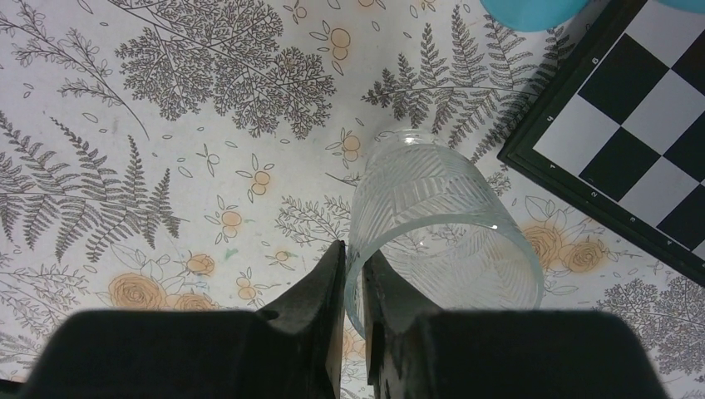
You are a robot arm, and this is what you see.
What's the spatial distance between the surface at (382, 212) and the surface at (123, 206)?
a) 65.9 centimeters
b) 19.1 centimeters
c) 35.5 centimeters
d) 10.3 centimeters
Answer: b
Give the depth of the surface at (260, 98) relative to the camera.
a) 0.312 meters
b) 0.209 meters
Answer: b
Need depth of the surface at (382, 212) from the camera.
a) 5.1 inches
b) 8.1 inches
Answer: a
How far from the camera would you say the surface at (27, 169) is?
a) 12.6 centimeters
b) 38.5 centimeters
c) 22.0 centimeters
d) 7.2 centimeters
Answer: c
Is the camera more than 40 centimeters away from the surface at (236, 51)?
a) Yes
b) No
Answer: b
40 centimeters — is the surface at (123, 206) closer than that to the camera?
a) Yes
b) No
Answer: a
